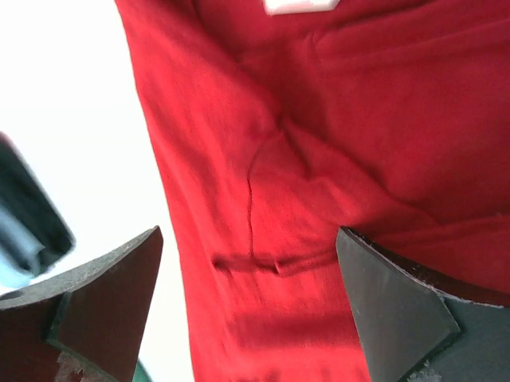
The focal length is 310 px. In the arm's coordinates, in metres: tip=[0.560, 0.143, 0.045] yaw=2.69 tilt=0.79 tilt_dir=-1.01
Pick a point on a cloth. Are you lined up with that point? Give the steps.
Cloth: pixel (335, 159)
Spot straight below the gripper: (271, 219)
Offset right in the picture ≈ 0.026 m
Offset up in the picture ≈ 0.036 m
Picture right, in the arm's axes = (cos(yaw), sin(yaw)) = (cos(2.69), sin(2.69)) = (-0.900, 0.436)
Picture up, in the arm's axes = (-sin(yaw), cos(yaw)) = (-0.436, -0.900)
Move = offset right * picture right + offset up * picture up = 0.026 * (-0.900, 0.436) + 0.036 * (-0.436, -0.900) = (-0.039, -0.021) m
Target = tip + move = (0.560, 0.143) + (-0.039, -0.021) = (0.521, 0.122) m
Length of the move = sqrt((-0.039)^2 + (-0.021)^2) = 0.044 m
Lined up (within 0.02 m)? 0.044 >= 0.02, so no
